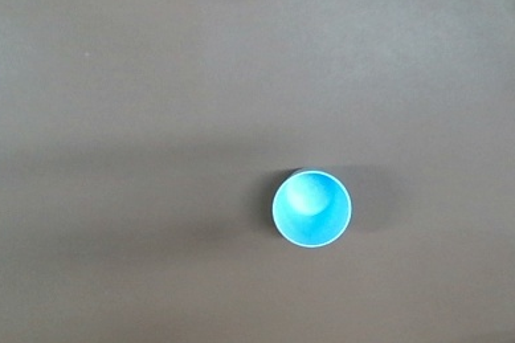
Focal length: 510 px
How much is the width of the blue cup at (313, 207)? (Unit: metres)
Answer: It measures about 0.083 m.
